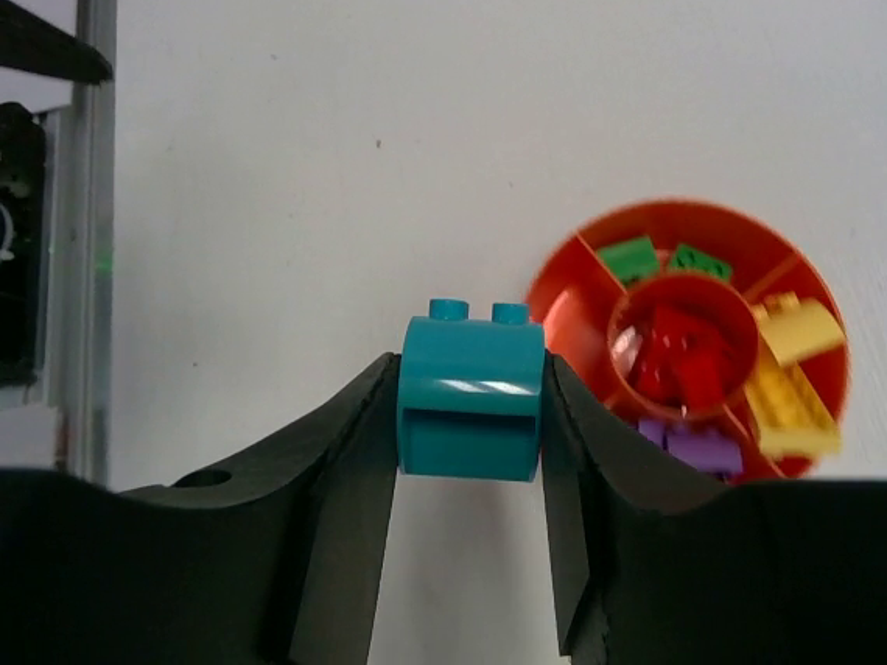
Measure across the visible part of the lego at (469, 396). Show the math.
Actual size: about 3.6 cm
Opposite edges: (464, 477), (475, 321)
Size in pixels = sqrt((475 - 464)^2 + (477 - 321)^2) = 156 px
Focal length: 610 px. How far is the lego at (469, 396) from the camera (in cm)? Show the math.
Distance = focal length * actual size / size in pixels = 610 * 3.6 / 156 = 14.1 cm
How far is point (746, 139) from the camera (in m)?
0.40
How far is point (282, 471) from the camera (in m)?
0.08
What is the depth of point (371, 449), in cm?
10.6
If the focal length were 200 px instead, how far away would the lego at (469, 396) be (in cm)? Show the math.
Distance = focal length * actual size / size in pixels = 200 * 3.6 / 156 = 4.6 cm
